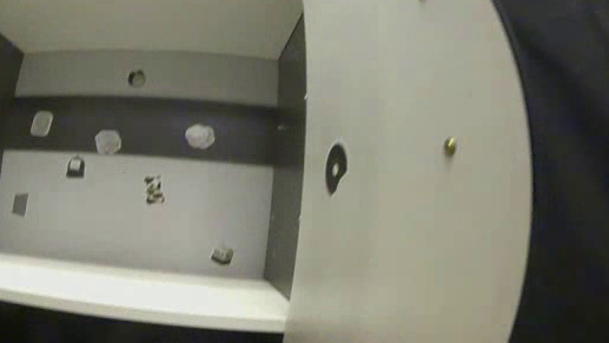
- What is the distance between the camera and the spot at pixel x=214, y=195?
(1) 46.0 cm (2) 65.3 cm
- (2)
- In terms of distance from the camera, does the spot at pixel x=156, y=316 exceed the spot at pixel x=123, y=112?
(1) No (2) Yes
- (1)
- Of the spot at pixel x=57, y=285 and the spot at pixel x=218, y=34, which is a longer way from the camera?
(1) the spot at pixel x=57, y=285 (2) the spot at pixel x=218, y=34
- (2)
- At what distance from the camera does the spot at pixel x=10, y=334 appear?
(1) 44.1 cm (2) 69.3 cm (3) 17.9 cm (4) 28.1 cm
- (1)
